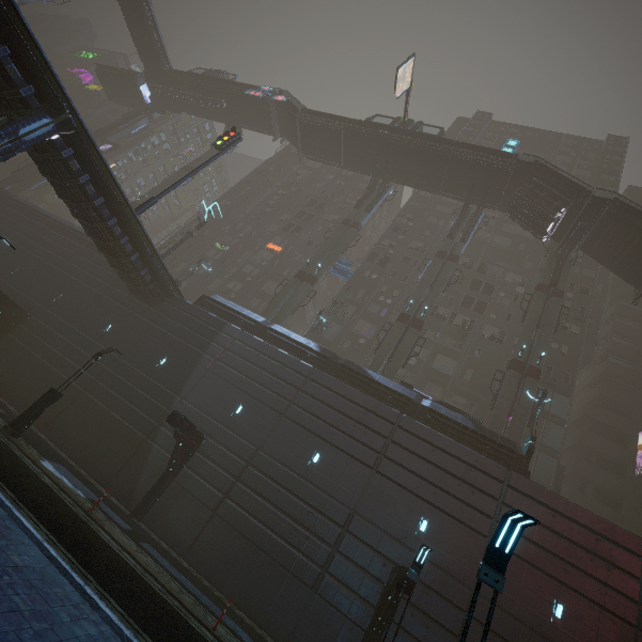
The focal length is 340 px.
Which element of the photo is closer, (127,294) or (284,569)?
(284,569)

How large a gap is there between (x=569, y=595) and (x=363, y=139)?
39.7 m

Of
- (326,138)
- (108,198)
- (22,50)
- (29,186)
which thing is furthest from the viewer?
(29,186)

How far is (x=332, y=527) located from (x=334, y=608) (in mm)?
3067

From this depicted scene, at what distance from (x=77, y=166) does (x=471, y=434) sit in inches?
998

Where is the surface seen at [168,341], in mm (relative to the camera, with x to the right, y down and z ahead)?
(-10598, 1425, 23607)

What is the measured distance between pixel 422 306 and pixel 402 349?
16.4 feet

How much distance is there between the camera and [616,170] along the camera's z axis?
49277 millimetres

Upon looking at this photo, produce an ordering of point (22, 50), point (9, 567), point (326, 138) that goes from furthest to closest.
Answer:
point (326, 138), point (22, 50), point (9, 567)

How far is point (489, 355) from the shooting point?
34.4 metres

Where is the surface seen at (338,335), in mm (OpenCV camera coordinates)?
(1725, 1554, 34859)

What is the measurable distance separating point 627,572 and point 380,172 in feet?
124

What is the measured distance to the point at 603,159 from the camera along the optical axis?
5161 centimetres

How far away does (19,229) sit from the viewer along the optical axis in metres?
32.3

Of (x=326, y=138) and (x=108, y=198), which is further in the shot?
(x=326, y=138)

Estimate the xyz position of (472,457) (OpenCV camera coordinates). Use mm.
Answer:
(8047, 7276, 18049)

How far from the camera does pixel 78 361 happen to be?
22971 mm

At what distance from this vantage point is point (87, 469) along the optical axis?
18854 mm

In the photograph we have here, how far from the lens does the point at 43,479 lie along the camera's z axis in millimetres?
13075

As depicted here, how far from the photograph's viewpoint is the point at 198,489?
58.2 ft

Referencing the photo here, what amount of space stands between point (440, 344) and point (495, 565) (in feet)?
103

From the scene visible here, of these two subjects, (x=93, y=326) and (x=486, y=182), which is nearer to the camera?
(x=93, y=326)

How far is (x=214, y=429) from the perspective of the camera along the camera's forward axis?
19651 millimetres
